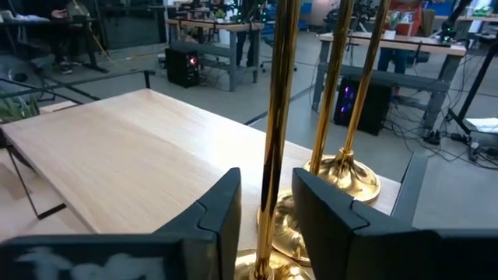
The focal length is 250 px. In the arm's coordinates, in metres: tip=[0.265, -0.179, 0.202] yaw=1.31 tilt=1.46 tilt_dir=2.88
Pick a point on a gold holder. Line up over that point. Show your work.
Gold holder: pixel (281, 267)
Spot straight below the gripper: (267, 265)
Offset right in the image ≈ 0.007 m
Offset up in the image ≈ 0.000 m
Image right, in the arm's axes = (cos(yaw), sin(yaw)) = (cos(1.31), sin(1.31)) = (0.258, 0.966)
Image up, in the arm's axes = (-sin(yaw), cos(yaw)) = (-0.966, 0.258)
Move = offset right × image right + offset up × image up = 0.007 × (0.258, 0.966) + 0.000 × (-0.966, 0.258) = (0.002, 0.007) m
New position = tip + move = (0.265, -0.179) + (0.002, 0.007) = (0.267, -0.172) m
Distance to move = √(0.002² + 0.007²) = 0.007 m
Lined up before the move (within 0.02 m)? 0.007 < 0.02, so yes
